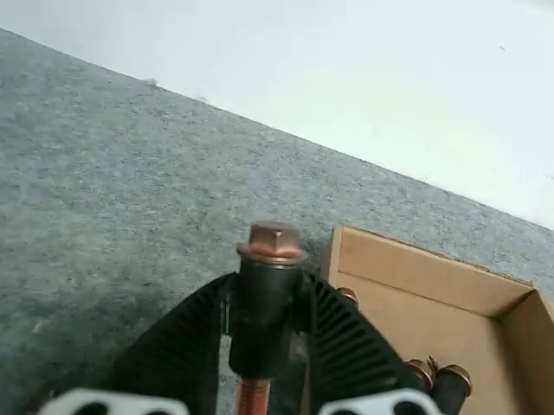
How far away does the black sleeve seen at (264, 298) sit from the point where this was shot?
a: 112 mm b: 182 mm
a
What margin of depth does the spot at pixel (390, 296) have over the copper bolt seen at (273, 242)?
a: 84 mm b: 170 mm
b
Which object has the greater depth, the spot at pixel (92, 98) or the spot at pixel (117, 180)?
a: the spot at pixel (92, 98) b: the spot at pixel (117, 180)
a
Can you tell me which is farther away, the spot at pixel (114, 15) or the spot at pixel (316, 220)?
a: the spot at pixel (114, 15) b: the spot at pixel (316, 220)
a
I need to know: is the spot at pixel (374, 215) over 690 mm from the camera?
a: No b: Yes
a
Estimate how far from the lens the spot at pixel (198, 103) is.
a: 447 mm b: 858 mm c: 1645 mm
a
